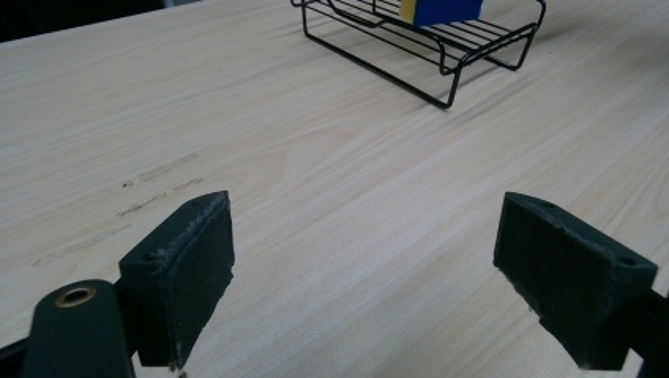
Measured from the camera, the spot at pixel <417, 166> is 235 mm away.
From the camera's viewpoint, the farther of the rack at <417, 55> and the spot at pixel <417, 296> is the rack at <417, 55>.
From the camera's viewpoint, the closer of the spot at pixel <368, 337> and the spot at pixel <512, 254> is the spot at pixel <512, 254>.
The spot at pixel <306, 259> appears at a camera distance of 186 mm.
The spot at pixel <404, 92> sits 300 mm from the camera.
Relative to the camera, the spot at pixel <486, 358> sits at a depth of 151 mm.
Straight-line distance, the rack at <417, 55> to the spot at pixel <417, 296>: 260 mm.
